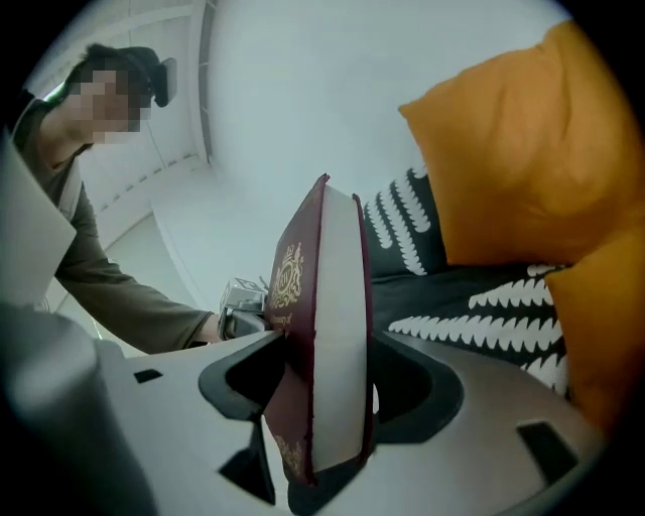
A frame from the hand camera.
**What distance separates the book from the camera? (Unit: centimetres)**
7.3 centimetres

**For the surface at (286, 137) and the surface at (219, 199), which is farther from the camera?**
The surface at (219, 199)

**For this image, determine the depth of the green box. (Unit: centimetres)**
I can't tell, because I don't see any green box.

